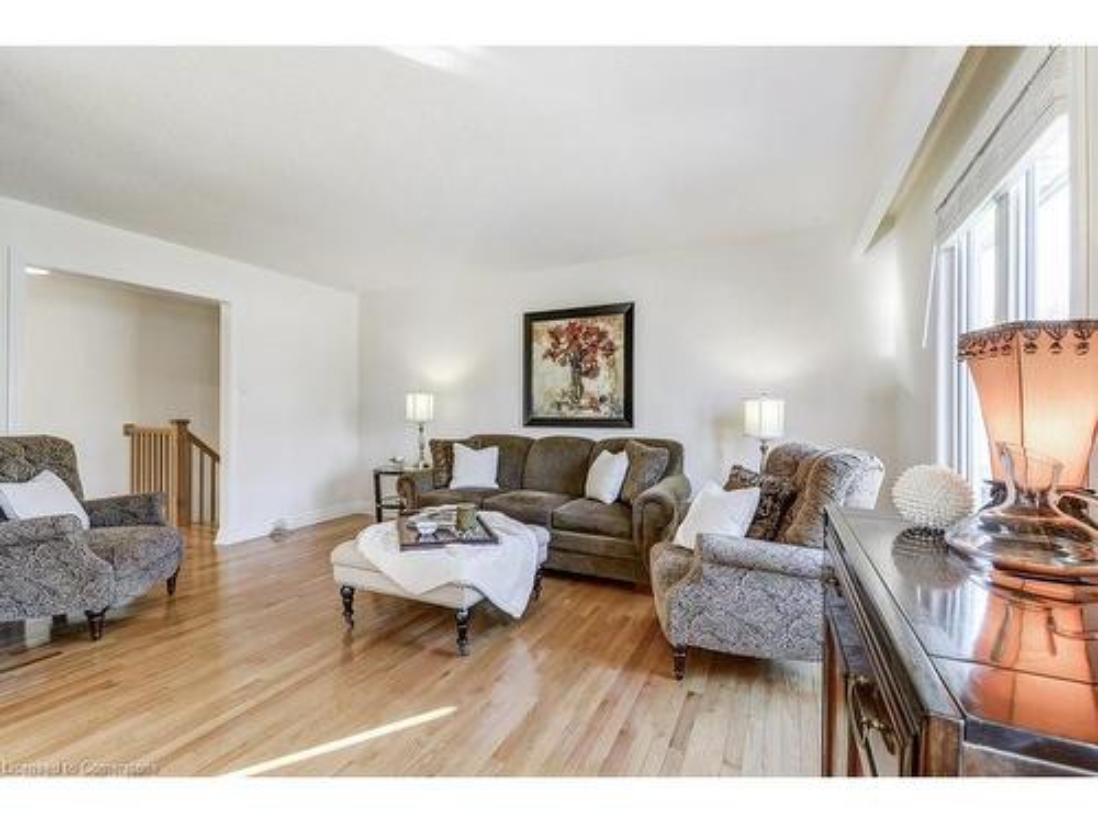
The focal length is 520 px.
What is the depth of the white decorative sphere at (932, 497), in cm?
106.3
